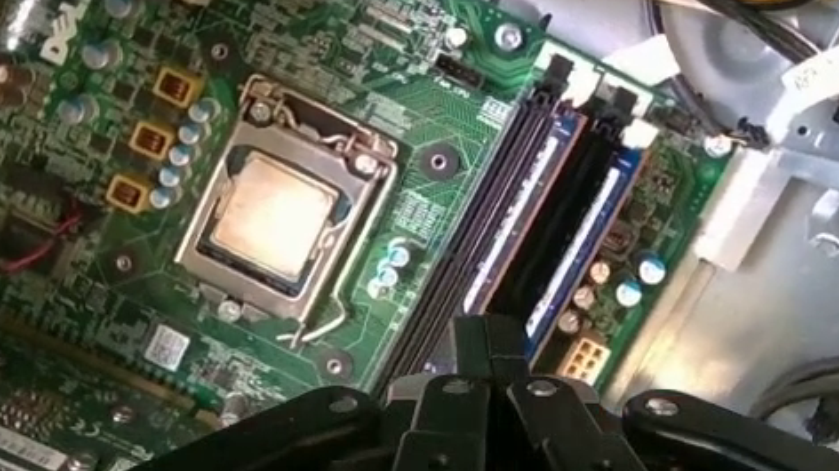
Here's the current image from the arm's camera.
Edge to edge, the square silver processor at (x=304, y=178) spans 51mm.
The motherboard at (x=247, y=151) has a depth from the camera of 215mm.
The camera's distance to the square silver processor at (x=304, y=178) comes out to 215mm.
